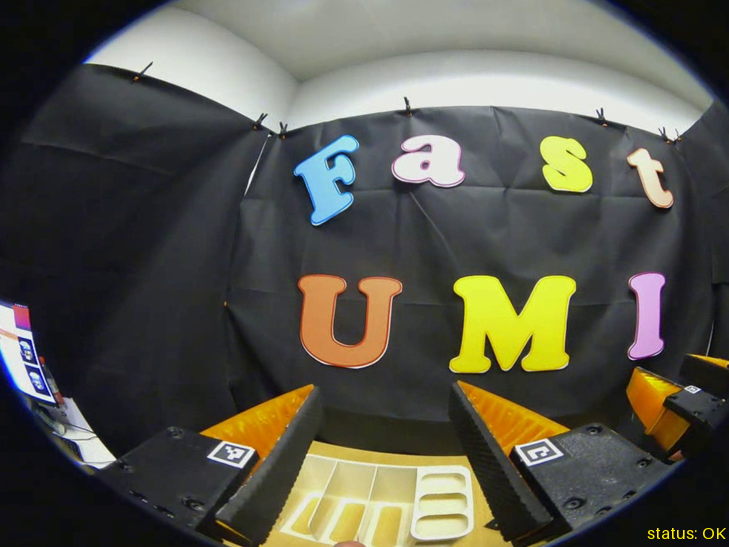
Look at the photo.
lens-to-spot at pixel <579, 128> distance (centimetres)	55.2
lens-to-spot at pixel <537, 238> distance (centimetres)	57.0
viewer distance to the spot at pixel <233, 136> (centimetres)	73.1
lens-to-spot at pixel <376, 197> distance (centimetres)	70.7
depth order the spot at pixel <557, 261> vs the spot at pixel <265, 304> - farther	spot at pixel <265, 304>
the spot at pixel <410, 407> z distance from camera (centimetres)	58.7
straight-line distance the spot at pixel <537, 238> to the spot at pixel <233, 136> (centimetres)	103.2
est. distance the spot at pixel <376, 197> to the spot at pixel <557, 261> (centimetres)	52.8
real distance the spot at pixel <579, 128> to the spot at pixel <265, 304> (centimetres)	124.2
